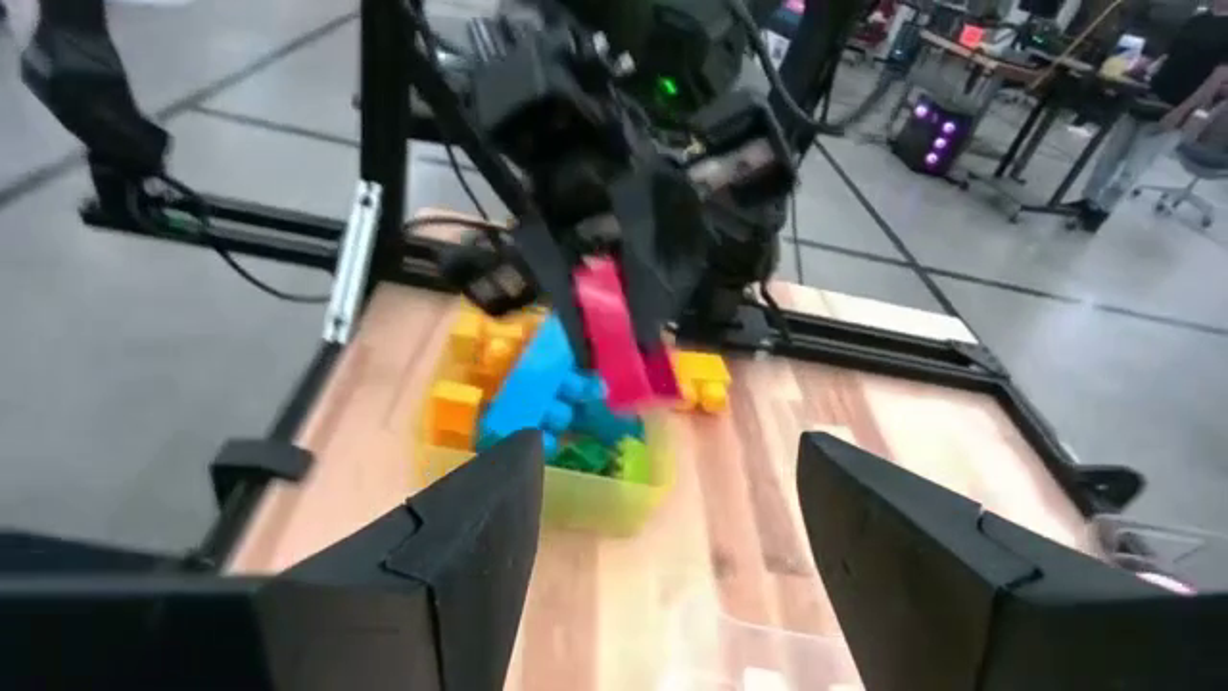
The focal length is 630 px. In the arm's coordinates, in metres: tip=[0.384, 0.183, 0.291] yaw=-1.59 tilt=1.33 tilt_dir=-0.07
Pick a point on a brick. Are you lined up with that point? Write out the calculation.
Brick: pixel (614, 331)
Where the gripper would land if it went straight down: below the picture
Gap right in the picture ≈ 0.001 m
Gap up in the picture ≈ 0.129 m
Picture right, in the arm's axes = (cos(yaw), sin(yaw)) = (cos(-1.59), sin(-1.59)) = (-0.019, -1.000)
Picture up, in the arm's axes = (-sin(yaw), cos(yaw)) = (1.000, -0.019)
Move = gap right × picture right + gap up × picture up = 0.001 × (-0.019, -1.000) + 0.129 × (1.000, -0.019) = (0.129, -0.003) m
Goal = tip + move = (0.384, 0.183) + (0.129, -0.003) = (0.513, 0.180) m
Length of the move = √(0.129² + (-0.003)²) = 0.129 m
Lined up (within 0.02 m)? 0.129 ≥ 0.02, so no
